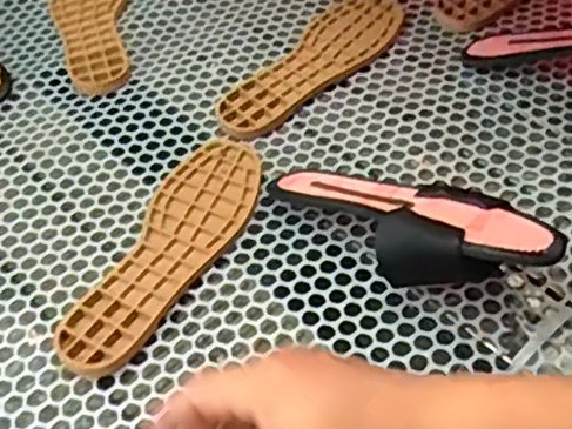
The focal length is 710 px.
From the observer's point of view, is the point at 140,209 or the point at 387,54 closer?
the point at 140,209

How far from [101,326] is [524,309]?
11.37 inches

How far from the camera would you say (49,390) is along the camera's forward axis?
1.559 feet

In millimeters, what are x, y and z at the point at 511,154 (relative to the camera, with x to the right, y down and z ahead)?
(183, -49, 575)

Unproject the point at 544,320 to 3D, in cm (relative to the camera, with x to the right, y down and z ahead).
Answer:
(17.3, 7.1, 46.9)

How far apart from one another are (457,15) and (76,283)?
438 mm

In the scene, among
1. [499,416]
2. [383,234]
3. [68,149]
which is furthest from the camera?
[68,149]

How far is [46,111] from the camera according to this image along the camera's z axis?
26.55 inches

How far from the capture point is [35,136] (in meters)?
0.647

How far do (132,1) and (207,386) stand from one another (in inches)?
22.04

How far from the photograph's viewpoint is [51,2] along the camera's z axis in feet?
2.571

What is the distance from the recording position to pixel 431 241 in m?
0.438

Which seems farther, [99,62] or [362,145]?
[99,62]

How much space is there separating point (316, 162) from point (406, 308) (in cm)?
16.4

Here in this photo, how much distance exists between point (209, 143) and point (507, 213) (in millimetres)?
265

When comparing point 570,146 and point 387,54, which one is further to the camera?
point 387,54

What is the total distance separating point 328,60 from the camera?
669 mm

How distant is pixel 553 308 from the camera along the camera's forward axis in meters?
0.476

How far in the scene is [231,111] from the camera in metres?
0.636

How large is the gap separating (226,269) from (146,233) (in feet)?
0.239

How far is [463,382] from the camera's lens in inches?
11.47

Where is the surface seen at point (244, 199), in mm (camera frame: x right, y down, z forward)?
(-33, -12, 571)

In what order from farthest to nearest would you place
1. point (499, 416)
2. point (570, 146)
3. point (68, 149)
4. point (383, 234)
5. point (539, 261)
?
point (68, 149) → point (570, 146) → point (383, 234) → point (539, 261) → point (499, 416)
